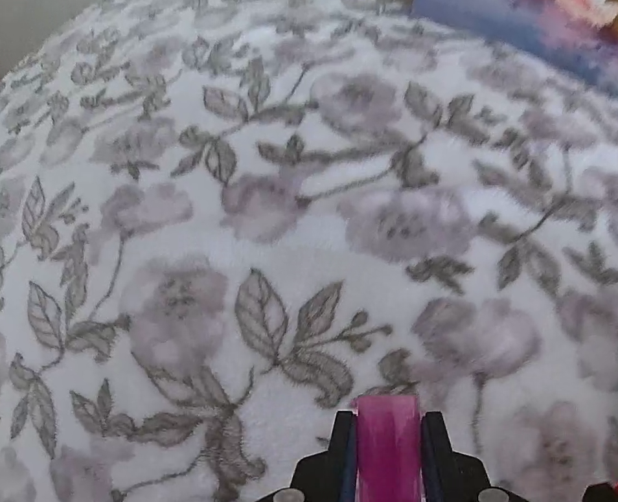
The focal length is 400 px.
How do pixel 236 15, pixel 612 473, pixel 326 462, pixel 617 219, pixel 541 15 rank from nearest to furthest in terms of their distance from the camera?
pixel 326 462
pixel 612 473
pixel 617 219
pixel 541 15
pixel 236 15

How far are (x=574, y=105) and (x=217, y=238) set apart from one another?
315 millimetres

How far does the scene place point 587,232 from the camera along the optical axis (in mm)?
214

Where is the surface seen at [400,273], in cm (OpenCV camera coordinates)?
(4.8, 1.1, 20.8)

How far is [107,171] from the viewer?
26.5 cm

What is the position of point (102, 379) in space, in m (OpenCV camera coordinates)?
(-0.117, 0.063, 0.190)

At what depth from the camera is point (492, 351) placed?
18.2cm

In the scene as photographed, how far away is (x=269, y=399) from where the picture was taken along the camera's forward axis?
0.179 meters

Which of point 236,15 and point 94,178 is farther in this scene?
point 236,15

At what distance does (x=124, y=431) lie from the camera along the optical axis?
17.5cm

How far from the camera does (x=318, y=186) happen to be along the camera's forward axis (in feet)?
0.786

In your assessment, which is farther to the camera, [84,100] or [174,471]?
[84,100]

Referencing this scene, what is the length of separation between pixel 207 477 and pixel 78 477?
8.0 centimetres

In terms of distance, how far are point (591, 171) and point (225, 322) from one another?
0.275 metres

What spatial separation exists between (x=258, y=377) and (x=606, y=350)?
19.4 centimetres

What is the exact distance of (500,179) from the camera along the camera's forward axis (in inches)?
9.35

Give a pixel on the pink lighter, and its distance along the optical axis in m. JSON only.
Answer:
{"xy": [388, 499], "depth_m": 0.101}

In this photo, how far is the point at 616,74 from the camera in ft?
0.915
